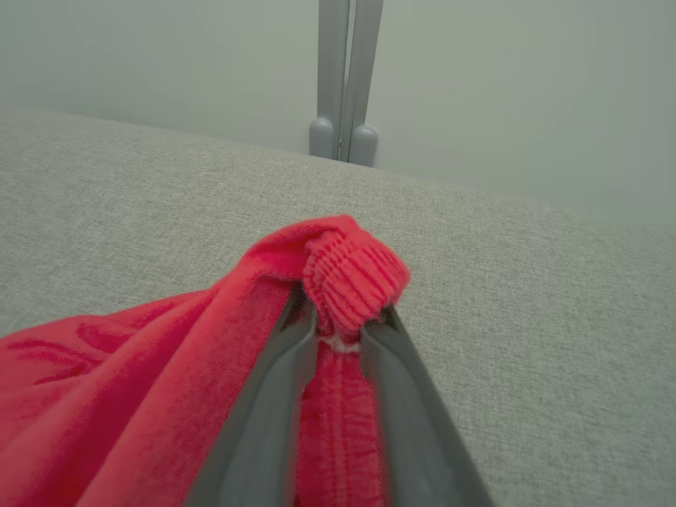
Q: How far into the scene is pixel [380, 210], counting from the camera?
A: 0.233 m
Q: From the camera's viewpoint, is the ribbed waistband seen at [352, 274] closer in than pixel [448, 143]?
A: yes
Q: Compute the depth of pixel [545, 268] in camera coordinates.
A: 0.213 m
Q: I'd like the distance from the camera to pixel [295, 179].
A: 0.247 m
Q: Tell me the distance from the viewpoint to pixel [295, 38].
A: 0.453 m
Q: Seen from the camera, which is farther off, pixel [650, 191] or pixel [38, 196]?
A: pixel [650, 191]
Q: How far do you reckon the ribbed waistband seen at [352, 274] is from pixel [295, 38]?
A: 0.469 m
